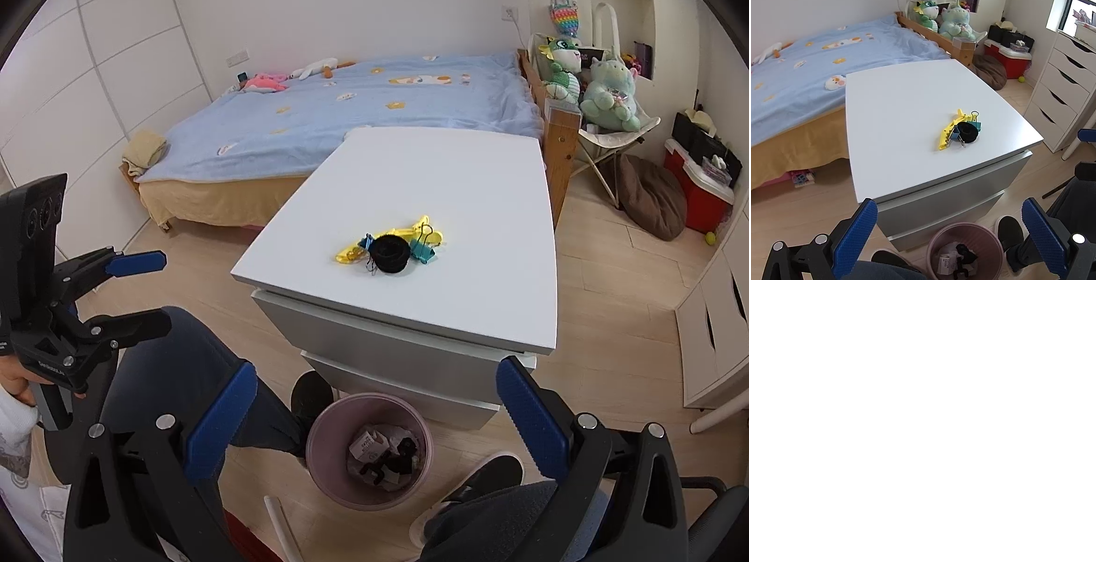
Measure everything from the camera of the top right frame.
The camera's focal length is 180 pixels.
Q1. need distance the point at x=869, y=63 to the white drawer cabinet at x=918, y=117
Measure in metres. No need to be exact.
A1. 0.41

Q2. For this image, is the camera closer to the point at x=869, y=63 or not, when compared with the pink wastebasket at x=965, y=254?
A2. no

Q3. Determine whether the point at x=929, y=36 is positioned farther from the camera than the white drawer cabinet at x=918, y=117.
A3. yes

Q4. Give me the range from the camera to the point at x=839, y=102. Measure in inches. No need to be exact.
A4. 20

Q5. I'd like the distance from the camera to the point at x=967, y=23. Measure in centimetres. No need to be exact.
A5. 115

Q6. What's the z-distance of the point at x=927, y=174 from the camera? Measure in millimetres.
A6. 240

